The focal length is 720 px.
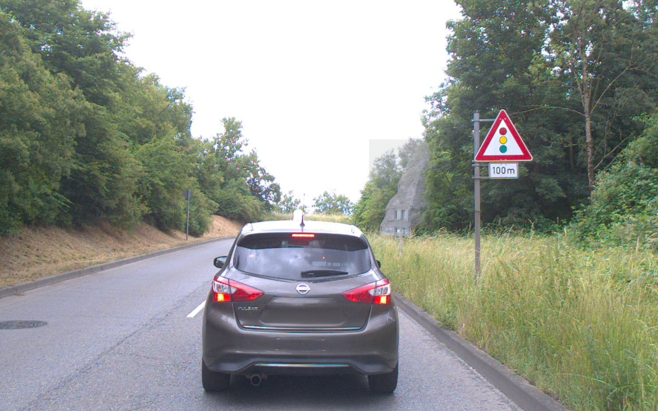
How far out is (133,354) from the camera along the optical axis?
8157 millimetres

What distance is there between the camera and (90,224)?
27.9 meters

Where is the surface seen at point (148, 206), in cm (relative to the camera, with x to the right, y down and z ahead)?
(-873, 6, 3472)

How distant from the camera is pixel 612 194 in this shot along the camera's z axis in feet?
72.5

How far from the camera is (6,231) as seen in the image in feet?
65.1

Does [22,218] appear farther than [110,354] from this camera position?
Yes

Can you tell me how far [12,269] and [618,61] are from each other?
24769mm

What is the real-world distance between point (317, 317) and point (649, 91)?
30.9 meters

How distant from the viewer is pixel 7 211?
57.9 ft

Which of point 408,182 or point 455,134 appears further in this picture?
point 455,134

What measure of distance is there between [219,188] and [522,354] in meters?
65.2

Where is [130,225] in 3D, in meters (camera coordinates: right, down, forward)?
(-8.35, 0.78, 30.26)

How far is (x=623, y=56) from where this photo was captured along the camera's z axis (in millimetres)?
31119

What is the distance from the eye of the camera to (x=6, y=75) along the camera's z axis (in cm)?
1558

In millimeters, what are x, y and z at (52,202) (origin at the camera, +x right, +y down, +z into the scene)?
(-9282, -99, 24139)

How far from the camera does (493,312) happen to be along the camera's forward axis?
28.0 feet

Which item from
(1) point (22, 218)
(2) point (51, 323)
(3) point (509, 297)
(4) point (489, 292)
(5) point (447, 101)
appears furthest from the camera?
(5) point (447, 101)

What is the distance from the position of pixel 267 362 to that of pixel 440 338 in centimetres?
451

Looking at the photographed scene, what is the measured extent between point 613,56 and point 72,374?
1100 inches

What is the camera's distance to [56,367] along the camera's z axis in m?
7.41

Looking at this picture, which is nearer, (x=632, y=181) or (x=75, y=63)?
(x=632, y=181)

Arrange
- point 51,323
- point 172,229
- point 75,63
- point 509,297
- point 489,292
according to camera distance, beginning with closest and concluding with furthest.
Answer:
point 509,297 → point 489,292 → point 51,323 → point 75,63 → point 172,229

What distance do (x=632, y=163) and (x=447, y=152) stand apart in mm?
17087
